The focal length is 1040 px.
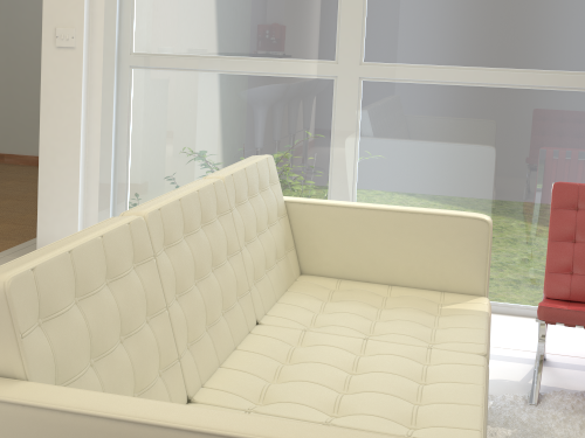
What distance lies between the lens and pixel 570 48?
533 cm

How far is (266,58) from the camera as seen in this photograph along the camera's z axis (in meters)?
5.63

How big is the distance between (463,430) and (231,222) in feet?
3.49

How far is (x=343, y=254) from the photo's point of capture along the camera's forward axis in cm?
415

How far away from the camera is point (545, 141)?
543 centimetres

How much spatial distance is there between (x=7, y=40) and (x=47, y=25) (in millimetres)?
4812

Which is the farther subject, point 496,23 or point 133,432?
point 496,23

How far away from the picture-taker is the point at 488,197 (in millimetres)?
5529

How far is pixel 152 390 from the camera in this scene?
246cm

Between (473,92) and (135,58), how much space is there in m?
1.86

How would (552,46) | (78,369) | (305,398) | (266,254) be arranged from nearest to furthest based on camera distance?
1. (78,369)
2. (305,398)
3. (266,254)
4. (552,46)

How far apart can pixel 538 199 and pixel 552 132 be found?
1.14 feet

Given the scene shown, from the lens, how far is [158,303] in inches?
102

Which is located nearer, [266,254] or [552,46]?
[266,254]

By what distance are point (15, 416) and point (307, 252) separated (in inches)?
97.0

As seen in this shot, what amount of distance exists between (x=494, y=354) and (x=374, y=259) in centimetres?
104

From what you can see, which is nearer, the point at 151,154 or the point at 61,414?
the point at 61,414

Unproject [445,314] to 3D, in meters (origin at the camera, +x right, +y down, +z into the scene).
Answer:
(0.54, 0.34, 3.82)

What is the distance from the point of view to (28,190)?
8732mm

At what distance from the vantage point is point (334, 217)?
13.6 feet

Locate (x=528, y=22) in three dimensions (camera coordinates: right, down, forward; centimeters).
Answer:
(119, -100, 535)

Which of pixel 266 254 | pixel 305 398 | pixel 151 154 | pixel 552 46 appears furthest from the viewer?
pixel 151 154

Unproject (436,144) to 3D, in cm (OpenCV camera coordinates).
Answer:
(75, -40, 553)
